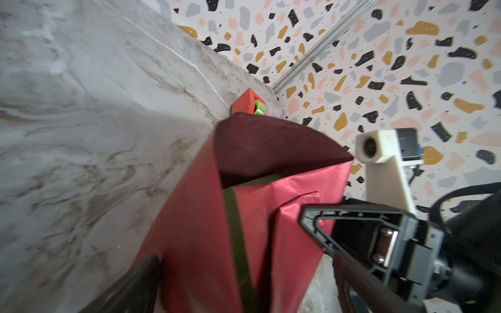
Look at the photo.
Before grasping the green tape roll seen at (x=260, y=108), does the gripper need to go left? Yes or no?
no
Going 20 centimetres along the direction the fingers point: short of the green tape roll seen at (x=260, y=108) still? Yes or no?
yes
